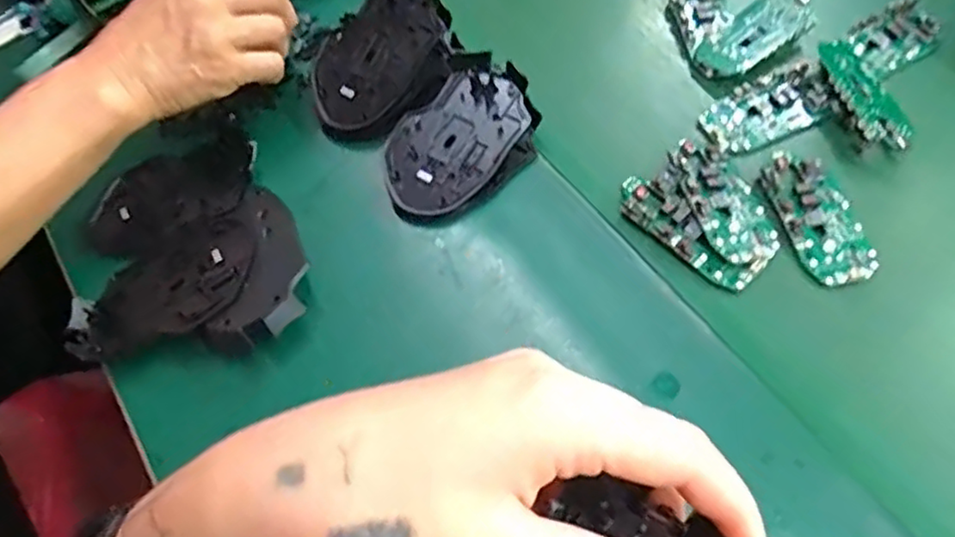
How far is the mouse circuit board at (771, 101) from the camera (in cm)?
44.9
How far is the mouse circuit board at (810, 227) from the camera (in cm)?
40.6
